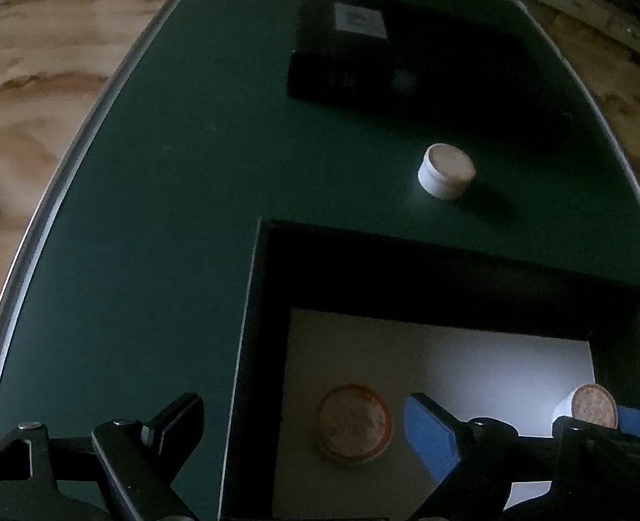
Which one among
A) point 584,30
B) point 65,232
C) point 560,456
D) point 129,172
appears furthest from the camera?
point 584,30

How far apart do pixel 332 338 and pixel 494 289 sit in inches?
3.91

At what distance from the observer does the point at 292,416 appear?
0.710 ft

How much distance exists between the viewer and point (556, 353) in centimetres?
26.3

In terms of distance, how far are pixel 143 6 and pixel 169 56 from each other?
0.577 feet

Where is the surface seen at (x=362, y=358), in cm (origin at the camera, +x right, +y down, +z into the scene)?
(2.4, 5.5, 24.1)

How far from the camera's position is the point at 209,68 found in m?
0.370

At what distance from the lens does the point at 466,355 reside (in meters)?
0.252

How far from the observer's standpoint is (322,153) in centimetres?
32.8

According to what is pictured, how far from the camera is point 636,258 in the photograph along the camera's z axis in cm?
33.9

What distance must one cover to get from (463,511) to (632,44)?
2.562 m

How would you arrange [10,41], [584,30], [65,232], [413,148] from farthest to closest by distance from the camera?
1. [584,30]
2. [10,41]
3. [413,148]
4. [65,232]

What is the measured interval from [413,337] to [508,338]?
6.9cm

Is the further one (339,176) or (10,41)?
(10,41)

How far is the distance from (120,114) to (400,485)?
341 mm

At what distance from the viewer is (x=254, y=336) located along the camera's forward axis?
7.10 inches

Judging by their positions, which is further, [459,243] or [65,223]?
[459,243]

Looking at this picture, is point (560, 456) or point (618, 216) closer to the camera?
point (560, 456)

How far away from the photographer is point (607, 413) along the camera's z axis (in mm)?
215

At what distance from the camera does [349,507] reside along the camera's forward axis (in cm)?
19.5

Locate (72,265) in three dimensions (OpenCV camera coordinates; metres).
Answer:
(-0.156, 0.000, 0.244)

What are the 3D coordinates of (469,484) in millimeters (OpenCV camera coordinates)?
(27, 40, 68)

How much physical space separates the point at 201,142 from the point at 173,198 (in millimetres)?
58
